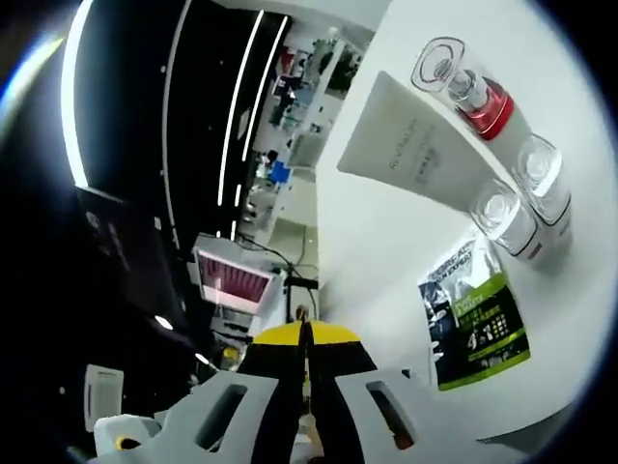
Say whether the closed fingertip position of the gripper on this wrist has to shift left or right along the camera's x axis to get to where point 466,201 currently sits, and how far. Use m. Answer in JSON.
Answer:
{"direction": "right", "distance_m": 0.101}

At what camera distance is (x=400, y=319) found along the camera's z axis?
264mm

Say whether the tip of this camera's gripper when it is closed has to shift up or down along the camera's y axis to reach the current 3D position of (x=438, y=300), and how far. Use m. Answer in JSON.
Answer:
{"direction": "down", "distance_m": 0.027}

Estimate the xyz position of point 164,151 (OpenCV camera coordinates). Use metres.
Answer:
(-2.089, -1.217, 2.341)

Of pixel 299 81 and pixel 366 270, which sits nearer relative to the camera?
pixel 366 270

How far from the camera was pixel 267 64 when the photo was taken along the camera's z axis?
3.825m

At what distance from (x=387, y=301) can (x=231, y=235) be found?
5521 mm

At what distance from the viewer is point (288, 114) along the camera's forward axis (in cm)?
467.4

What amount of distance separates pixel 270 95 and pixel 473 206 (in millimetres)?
5646

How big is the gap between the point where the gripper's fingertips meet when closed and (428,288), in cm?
18.2

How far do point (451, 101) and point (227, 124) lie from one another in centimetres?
523.8

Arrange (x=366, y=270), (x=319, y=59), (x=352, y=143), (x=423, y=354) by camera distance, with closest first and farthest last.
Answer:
(x=352, y=143) → (x=423, y=354) → (x=366, y=270) → (x=319, y=59)

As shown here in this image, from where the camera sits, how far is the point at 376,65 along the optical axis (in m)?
0.537

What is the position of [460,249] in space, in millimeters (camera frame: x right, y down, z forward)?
(183, 20, 192)

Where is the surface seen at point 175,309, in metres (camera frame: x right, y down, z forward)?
(-0.503, 0.296, 0.637)

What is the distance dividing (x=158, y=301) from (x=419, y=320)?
2.706ft

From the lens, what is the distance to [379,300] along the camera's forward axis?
328 millimetres

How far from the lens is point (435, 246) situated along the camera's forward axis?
23.8 centimetres

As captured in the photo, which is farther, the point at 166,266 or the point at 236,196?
the point at 236,196

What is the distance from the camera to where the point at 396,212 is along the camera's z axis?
345mm

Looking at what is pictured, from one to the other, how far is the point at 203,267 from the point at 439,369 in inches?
23.65

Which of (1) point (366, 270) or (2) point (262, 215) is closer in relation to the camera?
(1) point (366, 270)

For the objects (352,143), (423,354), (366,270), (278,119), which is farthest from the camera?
(278,119)

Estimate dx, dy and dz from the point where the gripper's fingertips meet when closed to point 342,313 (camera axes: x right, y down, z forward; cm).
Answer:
(7.5, 13.1, 31.8)

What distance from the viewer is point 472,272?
16.5cm

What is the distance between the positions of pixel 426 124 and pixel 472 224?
0.168 meters

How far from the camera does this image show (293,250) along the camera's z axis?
12.445 ft
